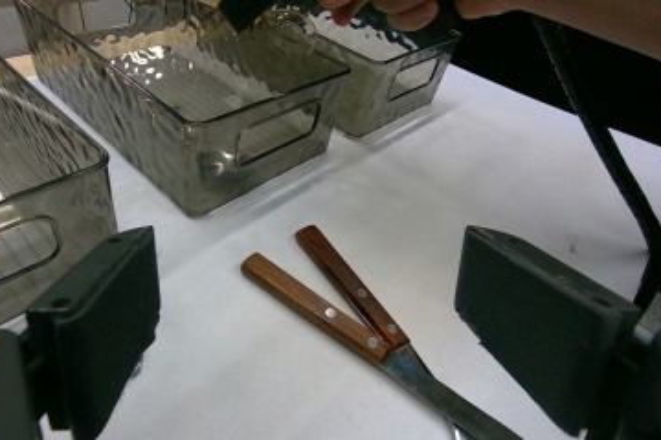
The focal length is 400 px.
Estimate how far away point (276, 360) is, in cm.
21.2
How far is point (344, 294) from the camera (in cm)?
24.2
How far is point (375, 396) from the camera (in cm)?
20.4
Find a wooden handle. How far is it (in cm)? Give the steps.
Location: (261, 270)
Edges: (246, 261), (385, 357)
Size in the image = sqrt((385 - 246)^2 + (357 - 261)^2) = 169 px
Physical size ≈ 9.5 cm
Depth = focal length * physical size / size in the image = 400 * 9.5 / 169 = 22.5 cm
